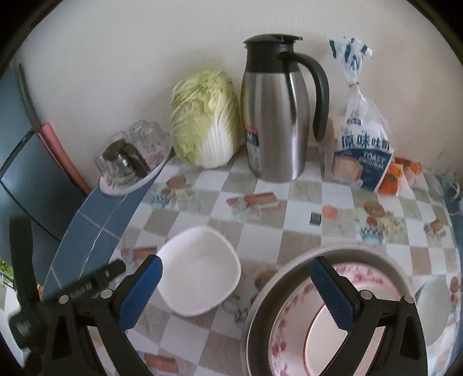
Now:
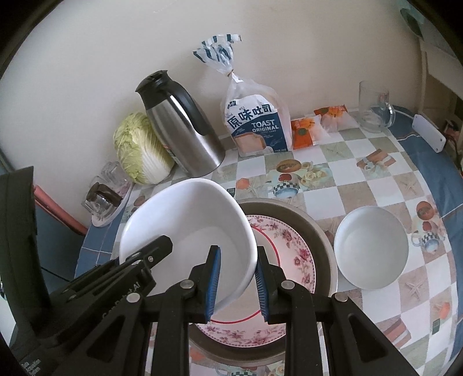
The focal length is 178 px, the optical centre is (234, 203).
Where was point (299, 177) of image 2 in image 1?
[383, 226]
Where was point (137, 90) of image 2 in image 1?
[246, 42]
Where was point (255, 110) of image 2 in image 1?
[373, 141]
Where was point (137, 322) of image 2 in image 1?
on the gripper
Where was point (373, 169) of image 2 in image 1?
[432, 237]
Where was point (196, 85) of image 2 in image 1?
hidden
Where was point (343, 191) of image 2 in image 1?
[413, 252]
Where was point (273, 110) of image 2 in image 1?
[389, 150]
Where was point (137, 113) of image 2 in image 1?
[221, 71]
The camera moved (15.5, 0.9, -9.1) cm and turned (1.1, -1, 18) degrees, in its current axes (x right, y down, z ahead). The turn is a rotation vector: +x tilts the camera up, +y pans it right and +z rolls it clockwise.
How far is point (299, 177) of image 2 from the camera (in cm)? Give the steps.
Match in image 1: (383, 226)
Lens distortion: too large to triangulate
Estimated depth ≈ 32.8 cm
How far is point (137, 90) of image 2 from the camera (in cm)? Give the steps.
Match in image 1: (246, 42)
Lens distortion: too large to triangulate
Estimated depth ≈ 27.4 cm
